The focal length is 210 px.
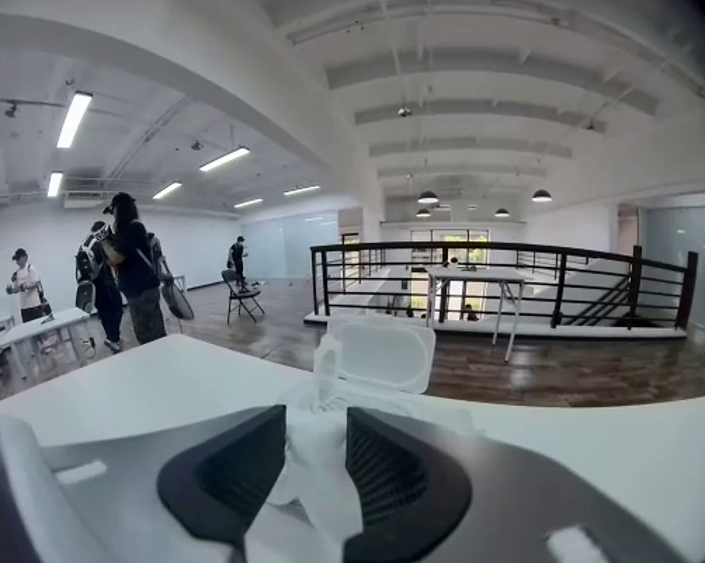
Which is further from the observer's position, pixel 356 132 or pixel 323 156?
pixel 356 132

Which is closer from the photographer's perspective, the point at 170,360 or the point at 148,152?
the point at 170,360

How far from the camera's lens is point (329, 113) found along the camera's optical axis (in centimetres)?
274.4

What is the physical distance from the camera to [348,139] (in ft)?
12.12

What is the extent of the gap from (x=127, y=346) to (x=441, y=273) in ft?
12.63

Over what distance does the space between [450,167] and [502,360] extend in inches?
210.19

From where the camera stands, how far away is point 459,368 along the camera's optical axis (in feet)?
5.15

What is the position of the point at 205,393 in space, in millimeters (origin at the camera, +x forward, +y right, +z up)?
(245, -219, -169)

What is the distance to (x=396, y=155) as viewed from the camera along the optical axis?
4.95 metres

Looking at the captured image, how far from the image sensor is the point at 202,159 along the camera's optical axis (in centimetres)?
382.0

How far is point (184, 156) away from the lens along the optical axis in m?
3.46

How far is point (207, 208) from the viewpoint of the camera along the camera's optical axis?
4.94m

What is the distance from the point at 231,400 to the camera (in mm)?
240

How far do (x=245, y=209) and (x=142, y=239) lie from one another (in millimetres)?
4920

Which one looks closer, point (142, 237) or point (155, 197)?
point (142, 237)

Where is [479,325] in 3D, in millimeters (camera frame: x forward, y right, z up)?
(2234, 1444, -459)

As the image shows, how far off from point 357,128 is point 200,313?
4742mm
